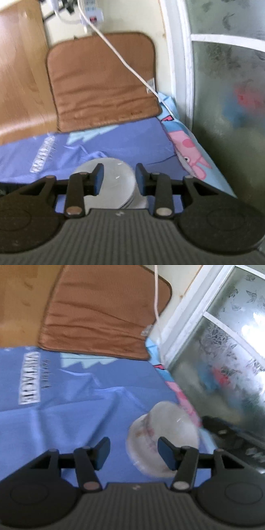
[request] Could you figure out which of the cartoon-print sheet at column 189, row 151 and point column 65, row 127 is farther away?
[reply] Point column 65, row 127.
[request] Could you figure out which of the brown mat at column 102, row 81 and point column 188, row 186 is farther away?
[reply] The brown mat at column 102, row 81.
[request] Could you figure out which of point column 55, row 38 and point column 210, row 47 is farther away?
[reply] Point column 55, row 38.
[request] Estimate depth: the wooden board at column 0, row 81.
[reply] 397 mm.
